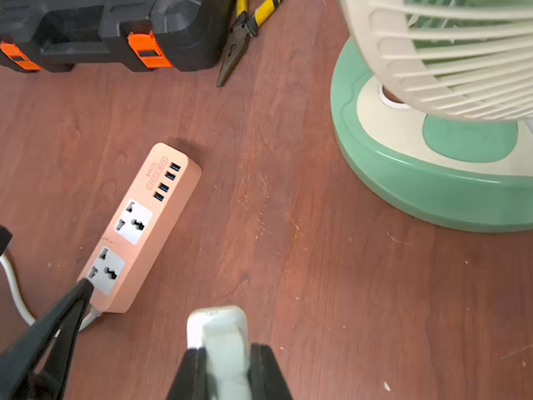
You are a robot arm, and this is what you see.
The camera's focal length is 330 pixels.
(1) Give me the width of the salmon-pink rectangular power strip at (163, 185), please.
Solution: roughly 5.8 centimetres
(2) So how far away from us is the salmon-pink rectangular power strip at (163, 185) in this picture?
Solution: It's 33.0 centimetres away.
